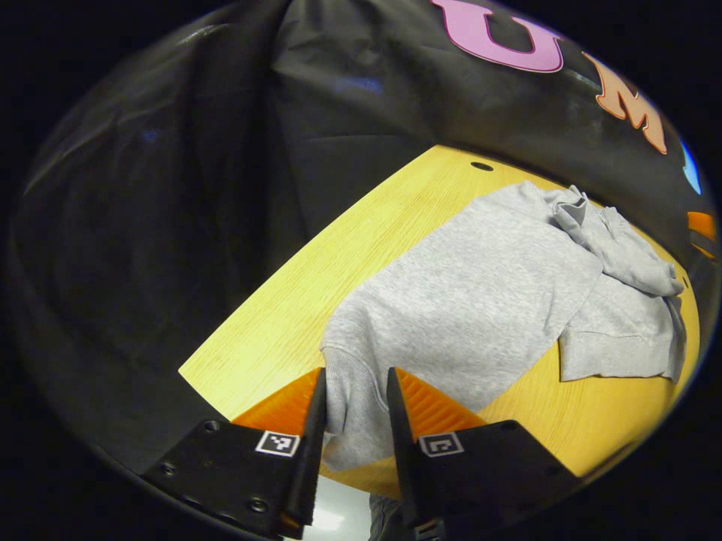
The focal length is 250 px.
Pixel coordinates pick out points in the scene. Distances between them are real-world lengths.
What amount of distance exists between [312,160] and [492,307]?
63.0cm

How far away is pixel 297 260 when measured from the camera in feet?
0.776

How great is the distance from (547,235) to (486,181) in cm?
22.0

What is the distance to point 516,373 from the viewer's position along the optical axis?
0.444 feet

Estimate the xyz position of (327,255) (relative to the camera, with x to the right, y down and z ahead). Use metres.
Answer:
(-0.034, -0.018, 0.241)

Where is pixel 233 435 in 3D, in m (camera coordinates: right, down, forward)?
(-0.045, 0.066, 0.057)

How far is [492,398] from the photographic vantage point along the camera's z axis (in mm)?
125

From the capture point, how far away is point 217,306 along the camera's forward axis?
53.6cm

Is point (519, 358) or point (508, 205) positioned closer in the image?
point (519, 358)

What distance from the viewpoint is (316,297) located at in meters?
0.202

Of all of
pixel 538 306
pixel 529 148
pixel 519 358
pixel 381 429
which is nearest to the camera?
pixel 381 429

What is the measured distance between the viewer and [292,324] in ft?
0.596

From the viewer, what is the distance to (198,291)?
1.509ft

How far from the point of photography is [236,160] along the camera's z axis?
432 millimetres

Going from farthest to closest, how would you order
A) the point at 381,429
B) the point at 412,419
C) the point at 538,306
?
the point at 538,306
the point at 381,429
the point at 412,419

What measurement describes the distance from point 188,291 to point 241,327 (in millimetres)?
375

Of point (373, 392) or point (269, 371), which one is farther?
point (269, 371)

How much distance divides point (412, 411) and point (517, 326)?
0.130 metres

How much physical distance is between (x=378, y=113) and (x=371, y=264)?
526mm

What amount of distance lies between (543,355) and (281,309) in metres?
0.228

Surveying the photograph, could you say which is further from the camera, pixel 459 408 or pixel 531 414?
pixel 531 414

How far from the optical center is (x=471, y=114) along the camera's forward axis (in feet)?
1.402

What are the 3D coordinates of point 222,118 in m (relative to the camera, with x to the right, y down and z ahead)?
(-0.279, -0.351, 0.331)
